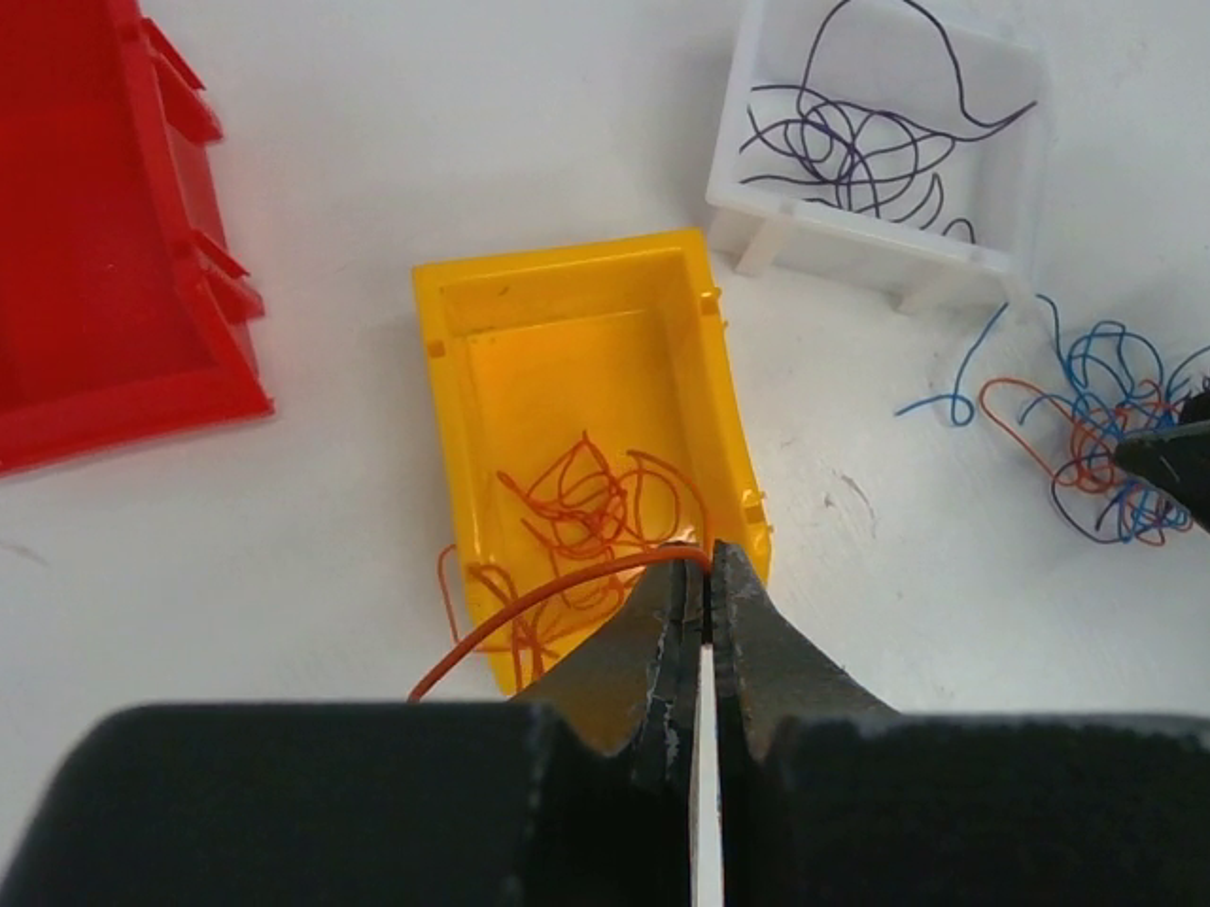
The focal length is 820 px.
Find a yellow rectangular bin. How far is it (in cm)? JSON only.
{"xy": [570, 331], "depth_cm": 40.5}
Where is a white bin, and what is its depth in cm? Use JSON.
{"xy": [881, 65], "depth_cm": 41.0}
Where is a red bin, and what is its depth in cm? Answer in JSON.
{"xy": [80, 297], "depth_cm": 36.8}
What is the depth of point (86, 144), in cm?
37.6
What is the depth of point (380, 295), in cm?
39.4
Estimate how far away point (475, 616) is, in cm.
31.5
